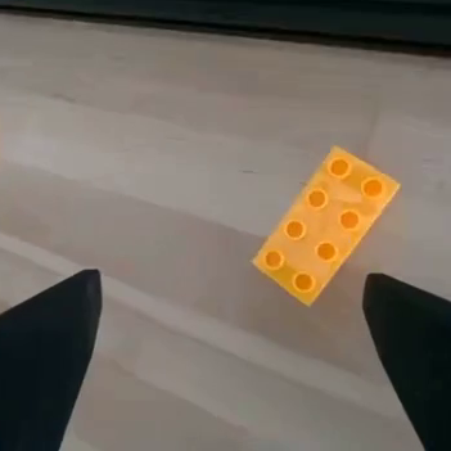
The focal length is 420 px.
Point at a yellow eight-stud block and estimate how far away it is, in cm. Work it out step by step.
Location: (328, 225)
Edges: (279, 285), (368, 165)
Size in pixels = √((368 - 279)² + (285 - 165)²) = 149 px
Real size ≈ 6.4 cm
Depth = focal length × real size / size in pixels = 420 × 6.4 / 149 = 18.0 cm
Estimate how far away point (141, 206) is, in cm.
23.6
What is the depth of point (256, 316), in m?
0.206
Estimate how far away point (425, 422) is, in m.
0.086
